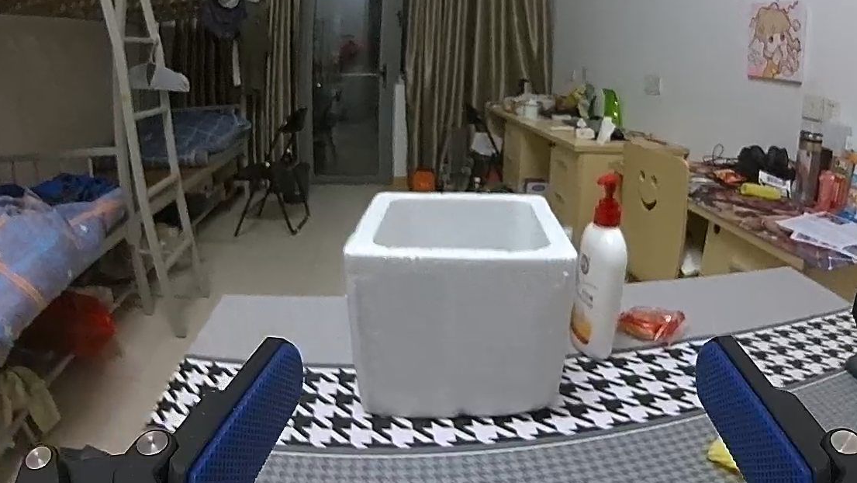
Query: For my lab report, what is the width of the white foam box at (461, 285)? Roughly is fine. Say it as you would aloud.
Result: Seventeen centimetres.
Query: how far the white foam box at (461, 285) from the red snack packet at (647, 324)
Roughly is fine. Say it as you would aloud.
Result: Twenty-eight centimetres.
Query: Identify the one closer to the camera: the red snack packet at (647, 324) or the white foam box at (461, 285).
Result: The white foam box.
